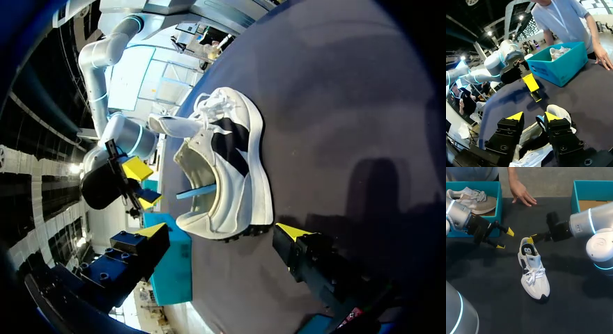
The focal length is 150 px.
Tell me how far it is between pixel column 182, row 185 and pixel column 283, row 285.
[A] 262 mm
[B] 481 mm
[C] 885 mm
[B]
From the camera's point of view, which is nearer: pixel column 239, row 163 or pixel column 247, row 236?
[A] pixel column 239, row 163
[B] pixel column 247, row 236
[A]
Looking at this photo, is pixel column 176, row 284 farther from the camera than pixel column 284, row 185?
[A] No
[B] Yes
[B]
Pixel column 182, row 185 nearer to the lens than pixel column 283, row 285?
[A] No
[B] Yes
[A]
Distance of pixel column 271, row 266 from the lens?
[A] 175 mm
[B] 363 mm
[C] 84 mm
[A]
how far pixel column 271, row 266 from pixel column 284, row 185
[A] 196 mm
[B] 123 mm
[C] 77 mm
[B]
